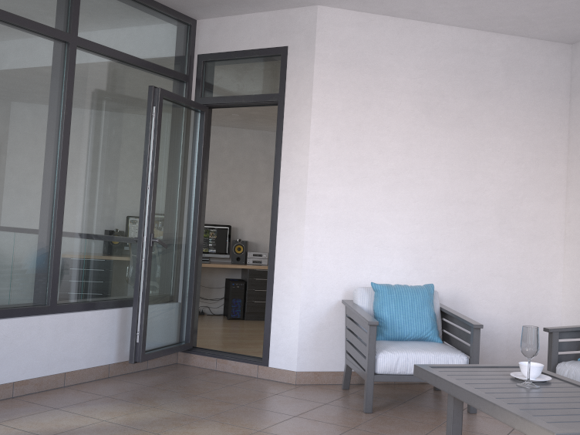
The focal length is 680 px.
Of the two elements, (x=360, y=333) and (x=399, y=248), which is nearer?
(x=360, y=333)

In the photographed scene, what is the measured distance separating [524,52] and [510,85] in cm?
32

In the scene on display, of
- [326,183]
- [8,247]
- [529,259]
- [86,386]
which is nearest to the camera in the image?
[8,247]

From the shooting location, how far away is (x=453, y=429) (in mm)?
3407

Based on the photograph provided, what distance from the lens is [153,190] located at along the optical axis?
199 inches

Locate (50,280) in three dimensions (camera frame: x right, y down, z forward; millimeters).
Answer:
(-1605, 420, 4721)

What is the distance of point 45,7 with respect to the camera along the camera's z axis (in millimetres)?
4595

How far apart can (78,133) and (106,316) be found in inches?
52.6

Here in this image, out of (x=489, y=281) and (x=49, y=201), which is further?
(x=489, y=281)

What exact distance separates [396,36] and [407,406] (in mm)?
2826

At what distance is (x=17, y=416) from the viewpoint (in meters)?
4.06

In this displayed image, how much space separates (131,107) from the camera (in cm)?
530

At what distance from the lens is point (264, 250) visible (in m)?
10.1

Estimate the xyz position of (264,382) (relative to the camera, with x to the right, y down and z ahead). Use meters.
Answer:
(-0.19, 1.24, 5.23)

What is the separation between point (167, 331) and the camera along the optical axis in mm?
5425

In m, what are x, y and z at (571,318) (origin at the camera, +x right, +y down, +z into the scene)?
(2.33, 0.84, 5.58)

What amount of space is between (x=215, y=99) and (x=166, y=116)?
59 cm

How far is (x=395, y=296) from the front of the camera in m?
4.91

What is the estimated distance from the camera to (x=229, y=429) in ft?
13.0

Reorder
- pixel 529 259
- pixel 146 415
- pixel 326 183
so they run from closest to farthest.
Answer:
pixel 146 415 → pixel 326 183 → pixel 529 259

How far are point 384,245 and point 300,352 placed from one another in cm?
104

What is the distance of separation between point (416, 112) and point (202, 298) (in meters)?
5.32

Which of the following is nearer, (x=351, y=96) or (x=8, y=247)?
(x=8, y=247)
